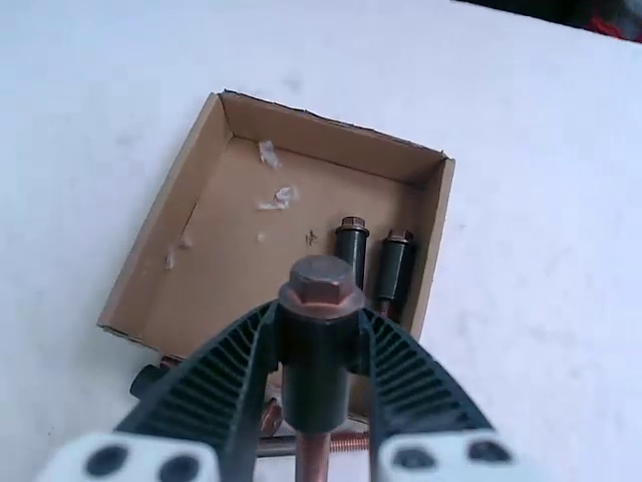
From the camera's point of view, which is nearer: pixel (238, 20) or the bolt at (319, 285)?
bolt at (319, 285)
